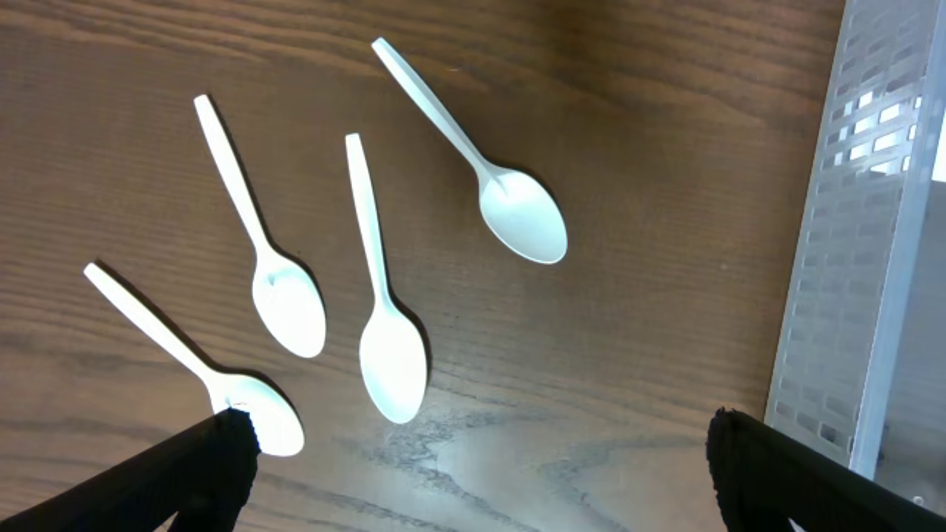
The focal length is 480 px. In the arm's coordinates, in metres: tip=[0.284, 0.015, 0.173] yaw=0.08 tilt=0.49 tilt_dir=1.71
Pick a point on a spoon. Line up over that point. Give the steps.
Spoon: at (287, 297)
Going straight down, the gripper lands at: (484, 335)
Error right in the image ≈ -0.116 m
Error up in the image ≈ 0.020 m
Image right, in the arm's axes = (cos(yaw), sin(yaw)) = (cos(0.08), sin(0.08)) = (0.997, 0.080)
Image up, in the arm's axes = (-sin(yaw), cos(yaw)) = (-0.080, 0.997)
Move = error right * image right + error up * image up = -0.116 * (0.997, 0.080) + 0.020 * (-0.080, 0.997) = (-0.117, 0.011) m
New position = tip + move = (0.284, 0.015) + (-0.117, 0.011) = (0.167, 0.026) m
Length of the move = sqrt((-0.117)^2 + 0.011^2) = 0.118 m
Lined up already (within 0.02 m)? 0.118 >= 0.02, so no
